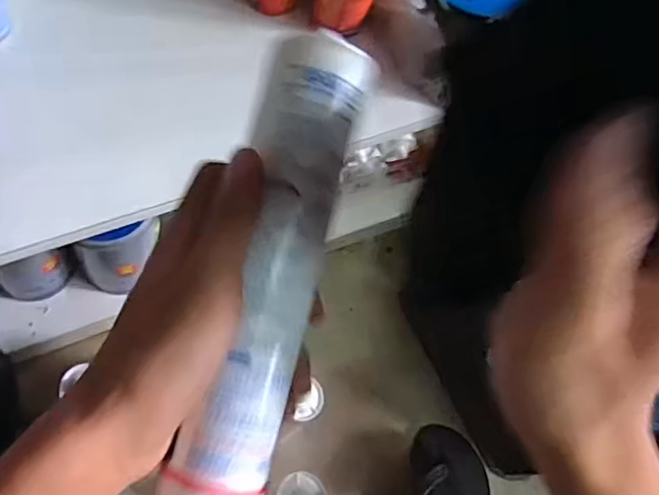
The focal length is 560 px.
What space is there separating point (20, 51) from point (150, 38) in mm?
154

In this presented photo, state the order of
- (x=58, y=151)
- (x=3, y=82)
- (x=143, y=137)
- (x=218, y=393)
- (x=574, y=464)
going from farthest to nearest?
(x=143, y=137)
(x=58, y=151)
(x=3, y=82)
(x=218, y=393)
(x=574, y=464)

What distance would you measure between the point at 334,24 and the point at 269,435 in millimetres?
443

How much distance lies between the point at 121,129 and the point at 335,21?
0.292 m

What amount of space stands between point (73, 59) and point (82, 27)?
3.7cm

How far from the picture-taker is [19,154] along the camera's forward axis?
59.1 centimetres

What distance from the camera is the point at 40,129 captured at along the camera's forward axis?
1.978ft

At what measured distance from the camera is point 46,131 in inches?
23.99

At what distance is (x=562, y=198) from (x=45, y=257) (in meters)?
0.647

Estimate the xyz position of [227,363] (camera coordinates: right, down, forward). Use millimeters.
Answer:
(-44, 48, 228)

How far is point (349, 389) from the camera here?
753mm

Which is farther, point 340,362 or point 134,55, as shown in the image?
point 340,362

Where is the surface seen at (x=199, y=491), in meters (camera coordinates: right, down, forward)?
(-0.055, 0.102, 0.226)

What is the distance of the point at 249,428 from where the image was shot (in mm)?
231

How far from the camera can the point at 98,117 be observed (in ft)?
2.130

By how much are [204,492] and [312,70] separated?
7.29 inches

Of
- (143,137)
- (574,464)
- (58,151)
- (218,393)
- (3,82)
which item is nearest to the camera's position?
(574,464)

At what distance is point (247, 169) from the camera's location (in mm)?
235

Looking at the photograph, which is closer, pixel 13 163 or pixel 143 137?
pixel 13 163

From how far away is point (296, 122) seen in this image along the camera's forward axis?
24.0 cm

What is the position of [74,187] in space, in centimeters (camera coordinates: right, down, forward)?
(-31.3, -7.4, 64.3)

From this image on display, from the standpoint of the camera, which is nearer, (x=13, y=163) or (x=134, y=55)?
(x=13, y=163)

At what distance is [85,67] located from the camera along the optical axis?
2.056ft
